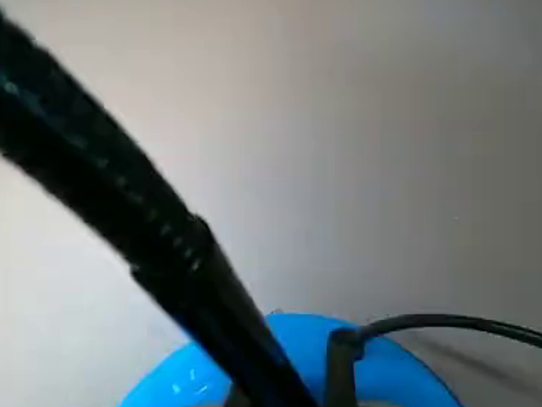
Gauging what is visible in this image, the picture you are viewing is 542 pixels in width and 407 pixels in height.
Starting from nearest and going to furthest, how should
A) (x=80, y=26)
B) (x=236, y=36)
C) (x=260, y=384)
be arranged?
(x=260, y=384) < (x=236, y=36) < (x=80, y=26)

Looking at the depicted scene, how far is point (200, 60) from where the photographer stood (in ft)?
0.945

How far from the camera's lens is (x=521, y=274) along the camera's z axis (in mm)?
187

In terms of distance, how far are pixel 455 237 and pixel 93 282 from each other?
0.149 m

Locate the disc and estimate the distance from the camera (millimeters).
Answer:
[407, 383], 169 millimeters

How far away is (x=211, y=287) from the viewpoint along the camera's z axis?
0.239 feet

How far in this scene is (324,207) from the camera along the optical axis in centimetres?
22.4

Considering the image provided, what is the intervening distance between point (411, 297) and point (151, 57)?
190mm

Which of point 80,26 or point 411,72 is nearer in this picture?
point 411,72

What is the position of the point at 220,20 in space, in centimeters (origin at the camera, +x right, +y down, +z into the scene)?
(-2.7, -9.9, 29.8)

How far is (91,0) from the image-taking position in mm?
342

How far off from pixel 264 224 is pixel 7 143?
0.180 metres

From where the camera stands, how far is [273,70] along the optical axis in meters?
0.270

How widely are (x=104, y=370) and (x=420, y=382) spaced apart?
120 mm

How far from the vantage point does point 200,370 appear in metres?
0.187

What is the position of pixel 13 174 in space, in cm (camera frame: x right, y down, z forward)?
(-12.6, -1.4, 28.7)

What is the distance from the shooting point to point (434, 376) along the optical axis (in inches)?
6.77

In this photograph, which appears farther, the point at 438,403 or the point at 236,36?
the point at 236,36
